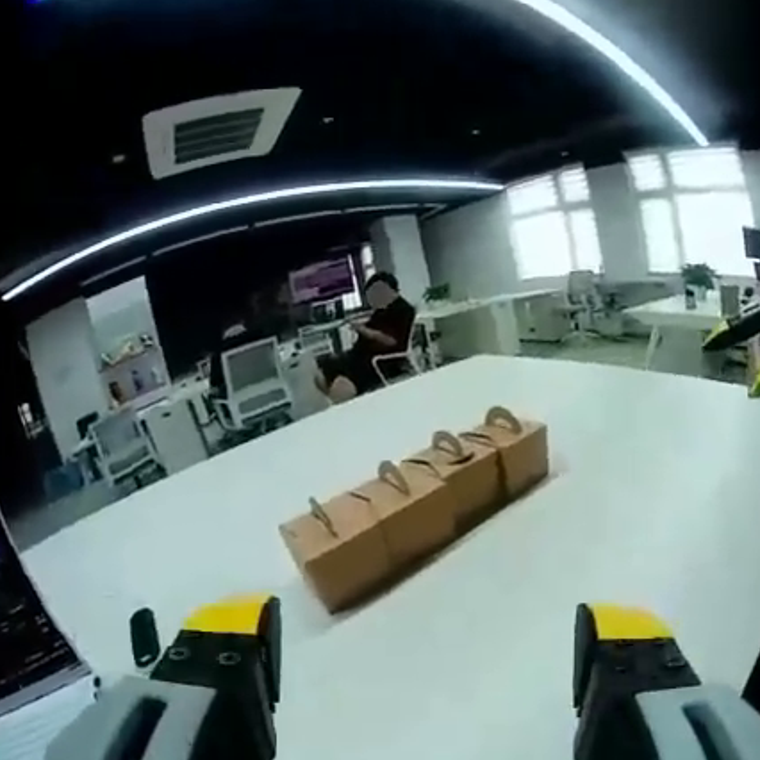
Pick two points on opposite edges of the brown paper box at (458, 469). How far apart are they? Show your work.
Physical span ≈ 13.0 cm
Edge pixels: (432, 440), (495, 509)
Span in pixels = √((495 - 432)² + (509 - 440)²) = 93 px
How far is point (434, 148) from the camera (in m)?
3.219
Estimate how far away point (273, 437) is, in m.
1.022
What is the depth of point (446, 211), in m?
5.455
